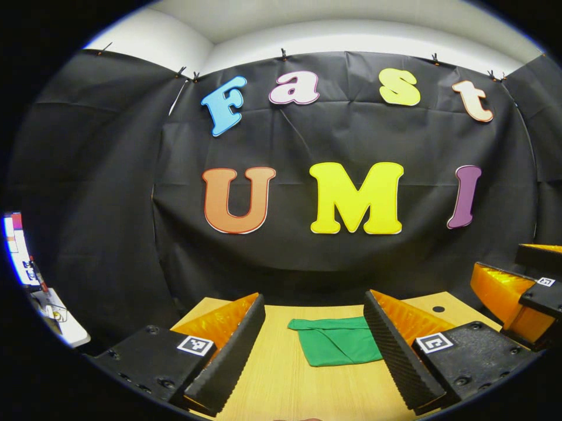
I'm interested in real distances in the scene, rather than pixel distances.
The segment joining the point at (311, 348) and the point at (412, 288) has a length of 52.6 cm.
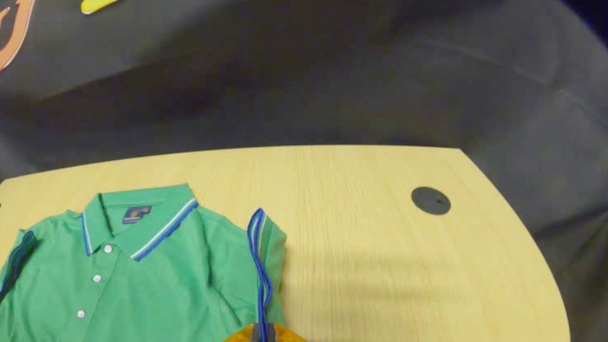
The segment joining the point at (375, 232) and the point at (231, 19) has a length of 35.7 cm.
